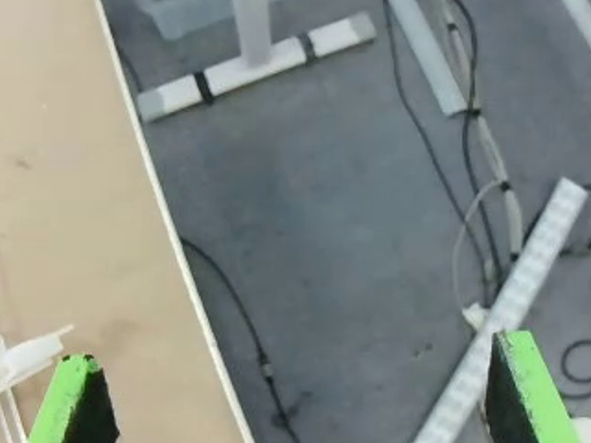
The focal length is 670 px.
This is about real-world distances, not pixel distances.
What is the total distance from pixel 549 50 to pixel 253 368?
3.099 feet

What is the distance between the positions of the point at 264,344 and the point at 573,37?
973mm

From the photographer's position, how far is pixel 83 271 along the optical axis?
1.202ft

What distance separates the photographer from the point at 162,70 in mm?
1406

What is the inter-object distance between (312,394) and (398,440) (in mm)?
187

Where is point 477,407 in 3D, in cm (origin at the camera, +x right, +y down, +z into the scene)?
(35.0, 36.0, 122.5)

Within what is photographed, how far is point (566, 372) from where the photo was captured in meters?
1.234

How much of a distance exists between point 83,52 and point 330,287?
3.071ft

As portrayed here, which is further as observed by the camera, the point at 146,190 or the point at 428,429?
the point at 428,429

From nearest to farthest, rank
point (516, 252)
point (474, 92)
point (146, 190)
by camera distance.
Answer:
1. point (146, 190)
2. point (516, 252)
3. point (474, 92)

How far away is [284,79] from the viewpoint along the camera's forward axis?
1390 mm

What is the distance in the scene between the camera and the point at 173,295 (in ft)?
1.189

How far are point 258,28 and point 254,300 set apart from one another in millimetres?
513

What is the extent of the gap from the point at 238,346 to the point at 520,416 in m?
1.178

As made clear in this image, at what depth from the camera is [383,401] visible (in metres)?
1.230

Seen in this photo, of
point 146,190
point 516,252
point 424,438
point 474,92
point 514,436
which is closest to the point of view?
point 514,436

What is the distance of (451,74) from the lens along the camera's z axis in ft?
4.531

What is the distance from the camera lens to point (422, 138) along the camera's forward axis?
4.426 ft

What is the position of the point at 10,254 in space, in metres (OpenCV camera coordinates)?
(-0.168, 0.020, 0.370)

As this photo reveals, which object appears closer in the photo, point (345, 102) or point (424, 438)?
point (424, 438)

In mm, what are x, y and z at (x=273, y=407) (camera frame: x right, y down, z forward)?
(-43, 352, 1234)

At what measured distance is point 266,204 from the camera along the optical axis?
1.323 meters

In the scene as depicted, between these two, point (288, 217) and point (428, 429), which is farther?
point (288, 217)
